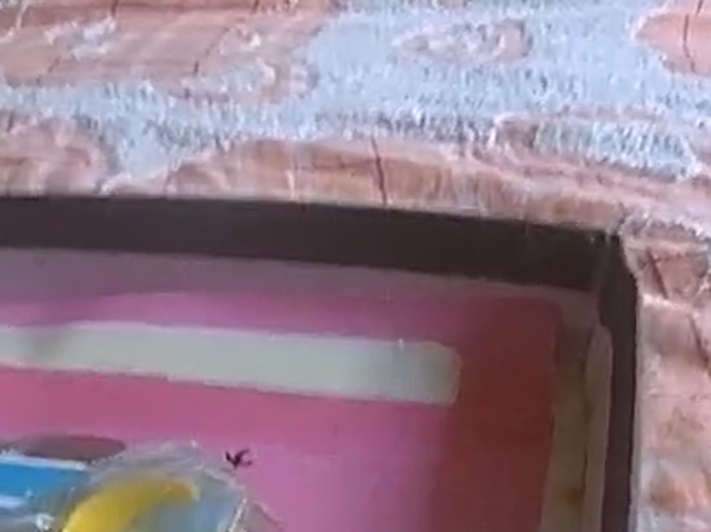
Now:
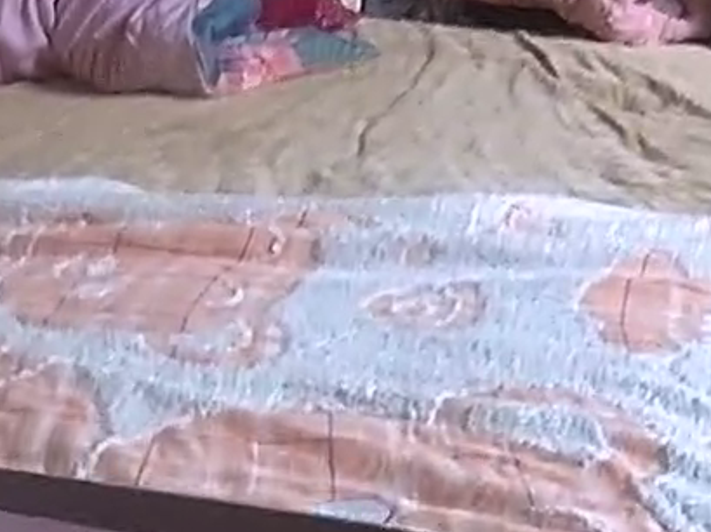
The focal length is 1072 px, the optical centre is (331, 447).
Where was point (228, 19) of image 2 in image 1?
out of view
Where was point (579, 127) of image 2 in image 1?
out of view
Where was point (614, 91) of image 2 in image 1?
out of view
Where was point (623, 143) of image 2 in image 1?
out of view
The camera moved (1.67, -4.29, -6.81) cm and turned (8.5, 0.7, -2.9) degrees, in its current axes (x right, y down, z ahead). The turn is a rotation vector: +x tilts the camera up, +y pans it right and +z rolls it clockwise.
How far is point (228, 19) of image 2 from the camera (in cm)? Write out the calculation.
In image 1: out of view, so can't triangulate
Estimated depth ≈ 121.0 cm
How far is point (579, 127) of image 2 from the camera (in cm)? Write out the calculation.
In image 1: out of view, so can't triangulate
Estimated depth ≈ 99.6 cm
